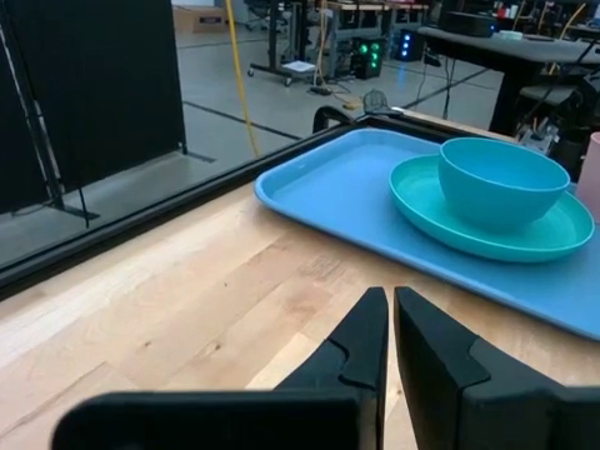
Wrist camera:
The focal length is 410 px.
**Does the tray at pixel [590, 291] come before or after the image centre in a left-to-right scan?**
after

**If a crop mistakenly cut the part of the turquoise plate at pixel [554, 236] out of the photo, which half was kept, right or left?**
left

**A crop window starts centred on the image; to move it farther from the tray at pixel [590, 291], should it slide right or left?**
left

